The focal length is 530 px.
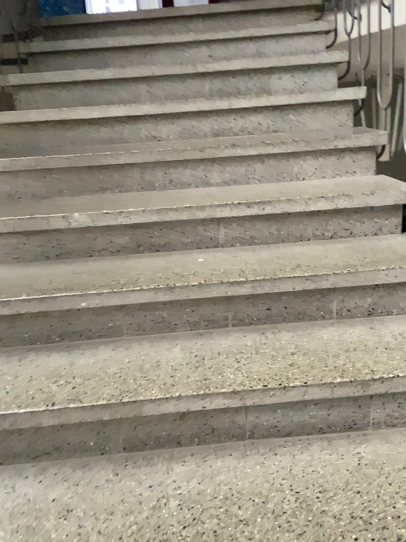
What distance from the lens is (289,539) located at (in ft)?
3.40

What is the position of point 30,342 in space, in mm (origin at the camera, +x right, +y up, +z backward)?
(-491, -204, -1525)

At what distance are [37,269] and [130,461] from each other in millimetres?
654

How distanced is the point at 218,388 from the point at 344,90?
5.06 feet

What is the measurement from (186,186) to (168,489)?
3.53 ft

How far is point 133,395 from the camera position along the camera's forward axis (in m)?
1.26

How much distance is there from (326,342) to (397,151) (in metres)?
0.84

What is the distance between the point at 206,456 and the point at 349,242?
2.76 feet

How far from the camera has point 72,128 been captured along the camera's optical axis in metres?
2.27

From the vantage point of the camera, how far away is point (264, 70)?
97.4 inches

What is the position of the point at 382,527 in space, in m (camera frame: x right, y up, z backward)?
(0.35, -0.49, -1.05)

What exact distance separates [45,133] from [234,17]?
1.20 meters

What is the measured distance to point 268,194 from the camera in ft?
5.73

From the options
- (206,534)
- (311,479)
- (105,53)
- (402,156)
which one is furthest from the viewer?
(105,53)

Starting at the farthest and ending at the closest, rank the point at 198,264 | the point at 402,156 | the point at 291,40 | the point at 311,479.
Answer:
the point at 291,40
the point at 402,156
the point at 198,264
the point at 311,479

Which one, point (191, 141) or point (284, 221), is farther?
point (191, 141)

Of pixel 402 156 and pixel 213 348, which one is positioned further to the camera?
pixel 402 156

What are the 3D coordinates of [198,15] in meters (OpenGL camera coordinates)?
(-0.02, 1.35, -2.78)

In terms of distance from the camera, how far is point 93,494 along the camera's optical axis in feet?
3.88

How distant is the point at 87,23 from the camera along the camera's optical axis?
9.56ft

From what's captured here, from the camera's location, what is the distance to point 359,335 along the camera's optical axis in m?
1.47

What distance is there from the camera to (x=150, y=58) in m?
2.68

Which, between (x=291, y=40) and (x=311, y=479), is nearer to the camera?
(x=311, y=479)
